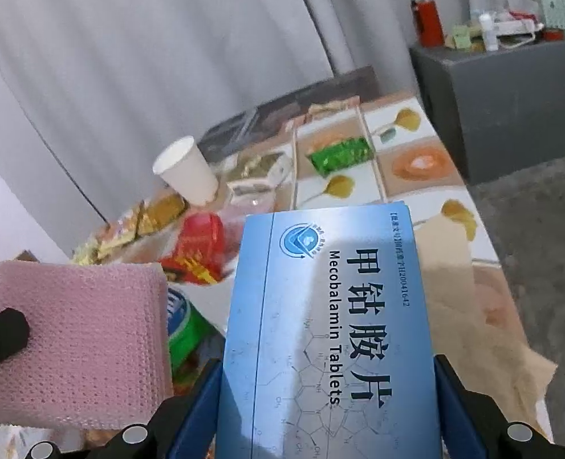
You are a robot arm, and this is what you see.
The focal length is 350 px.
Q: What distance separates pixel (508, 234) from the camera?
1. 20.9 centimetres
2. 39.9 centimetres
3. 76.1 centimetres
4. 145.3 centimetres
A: 3
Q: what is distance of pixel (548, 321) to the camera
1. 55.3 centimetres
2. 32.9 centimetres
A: 1
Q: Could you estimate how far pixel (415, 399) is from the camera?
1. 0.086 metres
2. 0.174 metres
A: 1
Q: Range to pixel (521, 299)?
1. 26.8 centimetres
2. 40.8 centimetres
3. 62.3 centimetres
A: 3
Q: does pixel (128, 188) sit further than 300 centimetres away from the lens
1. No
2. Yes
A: 1
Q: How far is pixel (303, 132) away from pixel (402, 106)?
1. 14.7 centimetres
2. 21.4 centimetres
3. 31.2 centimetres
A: 1
